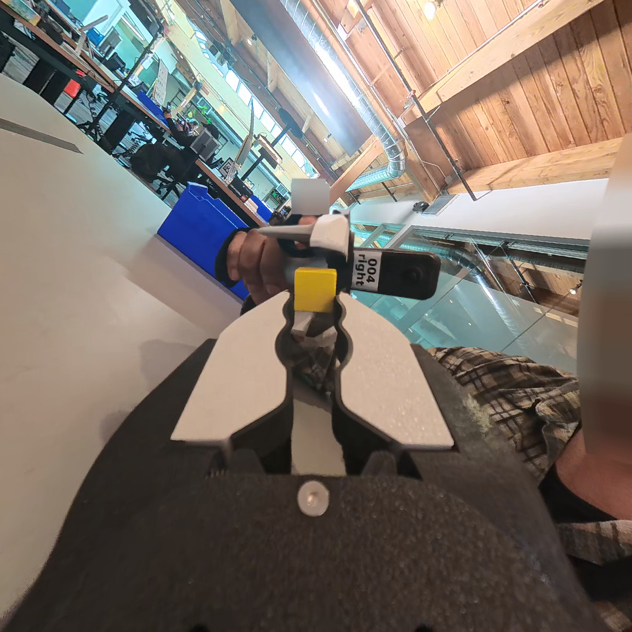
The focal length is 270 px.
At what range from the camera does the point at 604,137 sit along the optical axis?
2.33m

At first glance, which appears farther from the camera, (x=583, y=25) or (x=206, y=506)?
(x=583, y=25)

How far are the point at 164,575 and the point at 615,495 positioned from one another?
1.289ft

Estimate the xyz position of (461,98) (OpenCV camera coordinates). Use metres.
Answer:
(1.696, -2.528, 3.088)

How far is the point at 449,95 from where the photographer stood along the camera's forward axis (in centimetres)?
271.3

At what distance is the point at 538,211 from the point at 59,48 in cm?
388.2

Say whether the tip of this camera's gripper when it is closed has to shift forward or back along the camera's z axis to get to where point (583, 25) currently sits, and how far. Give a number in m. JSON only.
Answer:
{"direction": "forward", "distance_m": 1.761}

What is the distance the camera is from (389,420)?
68 mm

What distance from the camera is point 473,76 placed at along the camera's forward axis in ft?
7.84

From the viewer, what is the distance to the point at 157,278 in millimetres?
341

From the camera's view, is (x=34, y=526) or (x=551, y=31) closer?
(x=34, y=526)

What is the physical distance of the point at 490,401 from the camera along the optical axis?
36.6cm

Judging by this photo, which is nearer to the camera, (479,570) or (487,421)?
(479,570)

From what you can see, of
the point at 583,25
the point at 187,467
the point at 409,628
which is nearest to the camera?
the point at 409,628

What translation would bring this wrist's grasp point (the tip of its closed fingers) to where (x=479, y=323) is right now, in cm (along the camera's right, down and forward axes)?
(174.9, 8.9, 269.3)

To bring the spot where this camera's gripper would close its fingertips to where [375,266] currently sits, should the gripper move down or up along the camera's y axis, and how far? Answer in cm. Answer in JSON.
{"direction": "up", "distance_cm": 3.9}

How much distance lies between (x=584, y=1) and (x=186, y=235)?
270.2 centimetres

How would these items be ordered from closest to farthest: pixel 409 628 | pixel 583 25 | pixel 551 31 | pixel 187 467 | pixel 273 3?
pixel 409 628
pixel 187 467
pixel 551 31
pixel 583 25
pixel 273 3

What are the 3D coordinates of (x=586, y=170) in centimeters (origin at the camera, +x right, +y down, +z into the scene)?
(235.7, -126.8, 231.4)

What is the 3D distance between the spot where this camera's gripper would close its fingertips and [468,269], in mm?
4135

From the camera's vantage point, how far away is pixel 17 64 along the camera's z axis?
10.371 feet

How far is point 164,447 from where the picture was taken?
2.39 inches

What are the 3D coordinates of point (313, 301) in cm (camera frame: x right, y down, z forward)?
(-0.1, -0.7, 13.2)

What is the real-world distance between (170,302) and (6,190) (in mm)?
168

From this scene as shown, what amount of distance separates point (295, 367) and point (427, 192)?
4534 mm

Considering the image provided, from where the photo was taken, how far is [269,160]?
8.560 feet

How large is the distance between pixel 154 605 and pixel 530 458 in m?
0.40
